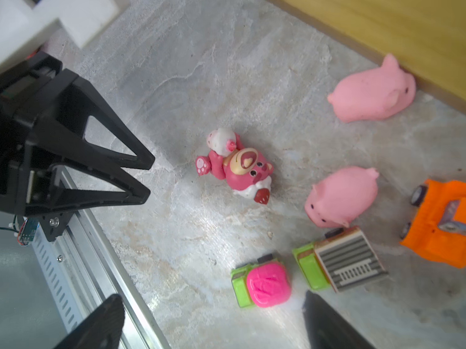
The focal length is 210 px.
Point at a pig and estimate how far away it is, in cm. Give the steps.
Position in the image: (375, 92)
Edges: (361, 72), (387, 118)
Span in pixels = √((387 - 361)² + (118 - 72)²) = 53 px
Real span ≈ 3.3 cm
Depth = focal length · real span / span in pixels = 210 · 3.3 / 53 = 13.1 cm
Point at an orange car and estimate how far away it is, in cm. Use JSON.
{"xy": [444, 234], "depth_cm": 11.4}
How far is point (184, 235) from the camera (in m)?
0.220
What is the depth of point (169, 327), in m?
0.219
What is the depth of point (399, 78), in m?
0.127
